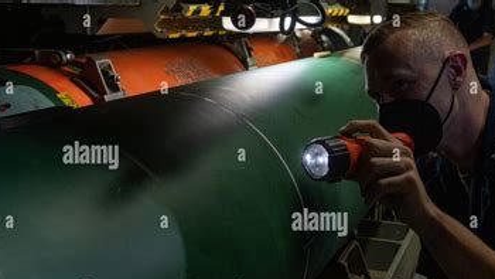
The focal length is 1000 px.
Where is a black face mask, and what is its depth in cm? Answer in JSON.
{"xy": [416, 119], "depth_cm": 148.5}
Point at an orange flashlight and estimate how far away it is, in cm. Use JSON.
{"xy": [337, 156], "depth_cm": 123.9}
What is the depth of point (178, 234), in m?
1.215
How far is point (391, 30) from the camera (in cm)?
149.5
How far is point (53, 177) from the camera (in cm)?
114.9
